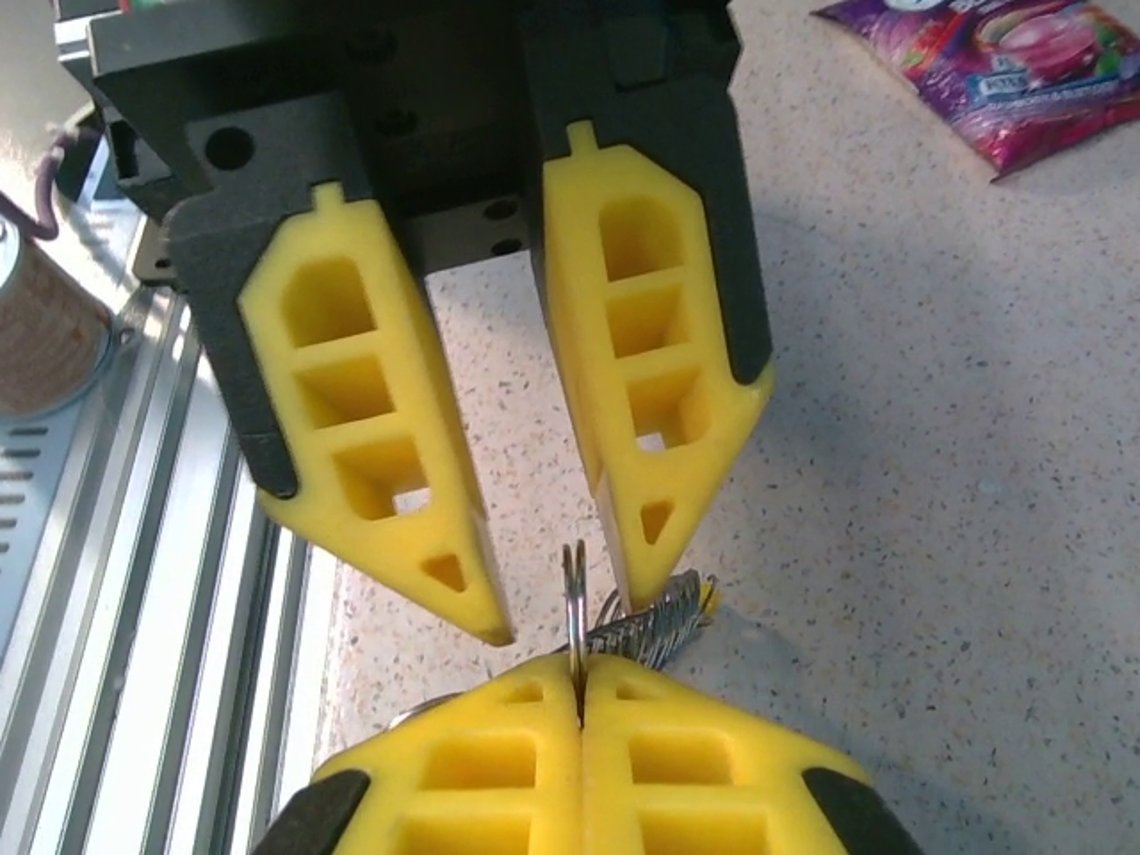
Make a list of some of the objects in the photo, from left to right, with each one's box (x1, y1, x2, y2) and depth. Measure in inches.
- metal can: [0, 217, 110, 417]; 11.6 in
- purple snack bag: [814, 0, 1140, 175]; 14.8 in

